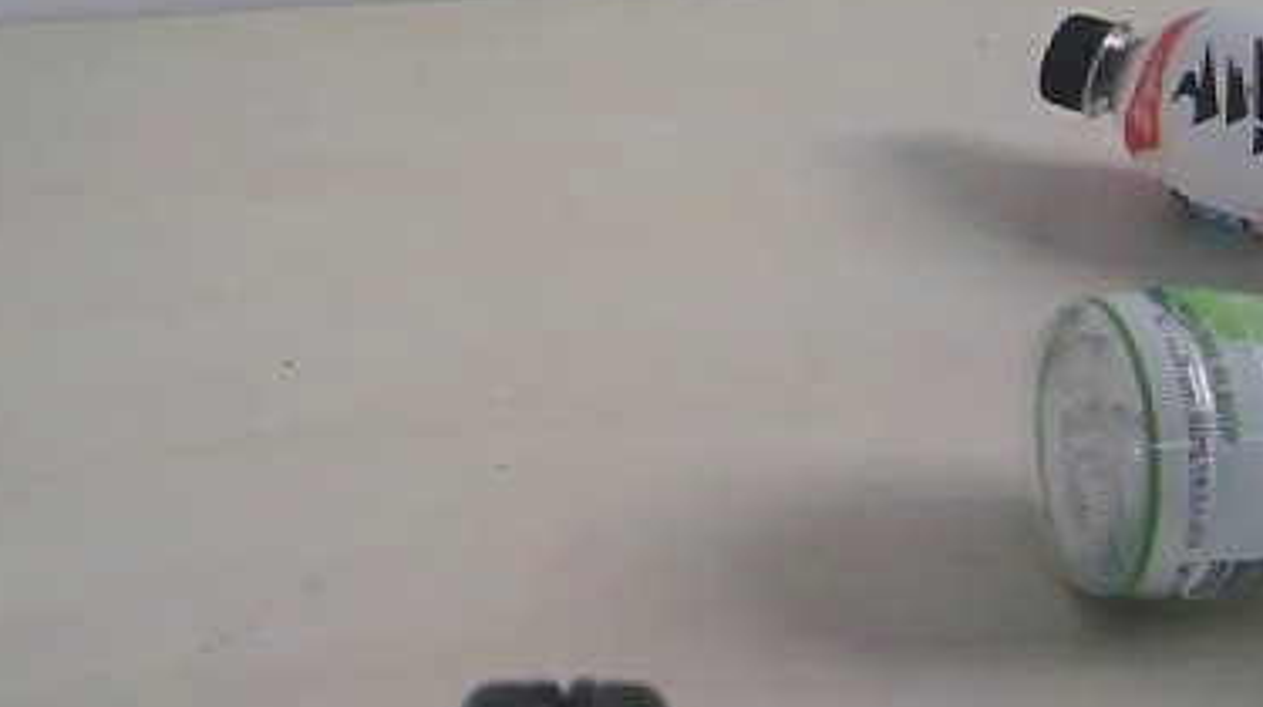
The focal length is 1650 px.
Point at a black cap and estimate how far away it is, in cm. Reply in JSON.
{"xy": [1076, 48], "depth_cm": 53.8}
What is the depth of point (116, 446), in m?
0.430
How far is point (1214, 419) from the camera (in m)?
0.316
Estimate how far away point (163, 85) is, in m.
0.601
